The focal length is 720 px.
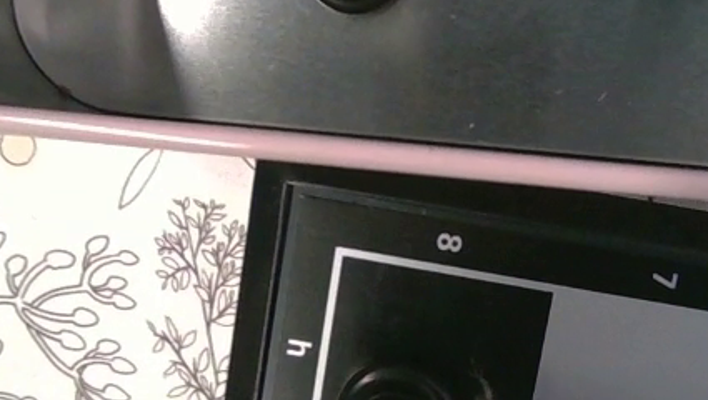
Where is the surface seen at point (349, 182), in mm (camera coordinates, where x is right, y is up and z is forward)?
(-1, 3, 106)

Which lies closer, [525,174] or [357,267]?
[525,174]

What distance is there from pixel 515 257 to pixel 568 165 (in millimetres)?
42

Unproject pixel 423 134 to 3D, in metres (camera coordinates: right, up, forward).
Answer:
(0.012, 0.011, 0.116)

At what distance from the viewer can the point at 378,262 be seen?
107 millimetres

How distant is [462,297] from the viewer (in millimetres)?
106

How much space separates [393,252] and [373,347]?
1.5 cm

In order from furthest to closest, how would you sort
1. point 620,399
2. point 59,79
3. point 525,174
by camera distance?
1. point 59,79
2. point 620,399
3. point 525,174

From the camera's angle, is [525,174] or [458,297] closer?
[525,174]

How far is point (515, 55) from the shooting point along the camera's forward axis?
0.112m

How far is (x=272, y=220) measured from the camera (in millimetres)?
109

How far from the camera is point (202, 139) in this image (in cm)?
6.8

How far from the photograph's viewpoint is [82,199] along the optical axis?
5.12 inches

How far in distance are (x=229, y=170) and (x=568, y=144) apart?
0.189ft

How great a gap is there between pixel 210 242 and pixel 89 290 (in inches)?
0.97

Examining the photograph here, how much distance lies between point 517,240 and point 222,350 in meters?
0.058

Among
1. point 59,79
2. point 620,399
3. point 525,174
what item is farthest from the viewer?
point 59,79

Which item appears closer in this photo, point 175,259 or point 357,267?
point 357,267

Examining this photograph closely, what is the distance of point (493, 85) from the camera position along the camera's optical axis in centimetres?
11.3

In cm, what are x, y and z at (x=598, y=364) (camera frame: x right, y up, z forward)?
(3.6, -2.4, 10.4)

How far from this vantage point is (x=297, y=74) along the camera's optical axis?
4.65 inches

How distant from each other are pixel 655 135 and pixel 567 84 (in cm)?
1.6

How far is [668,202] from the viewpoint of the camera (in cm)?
10.2
